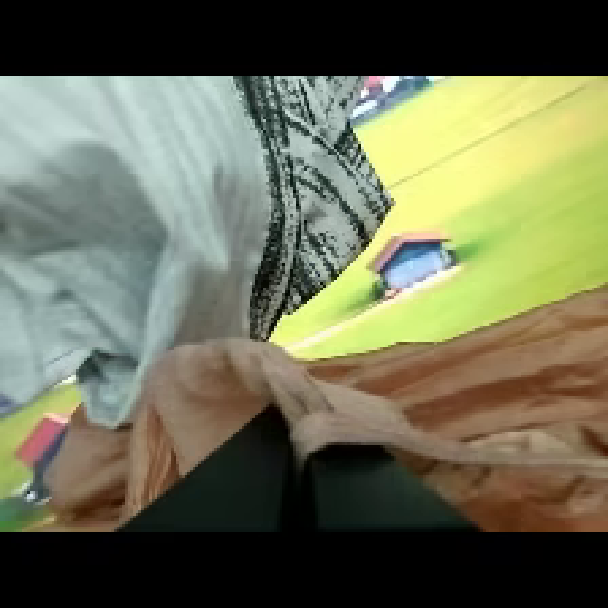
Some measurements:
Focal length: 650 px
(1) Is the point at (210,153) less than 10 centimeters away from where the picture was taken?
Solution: No.
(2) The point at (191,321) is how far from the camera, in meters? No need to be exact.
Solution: I'd estimate 0.24 meters.
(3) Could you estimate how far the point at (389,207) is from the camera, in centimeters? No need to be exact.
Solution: 28 centimeters, roughly.
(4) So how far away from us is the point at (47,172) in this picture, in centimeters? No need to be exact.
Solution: Close to 18 centimeters.
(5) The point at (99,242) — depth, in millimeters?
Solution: 221 millimeters, roughly.
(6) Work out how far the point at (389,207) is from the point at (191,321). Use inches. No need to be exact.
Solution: I'd say 4 inches.
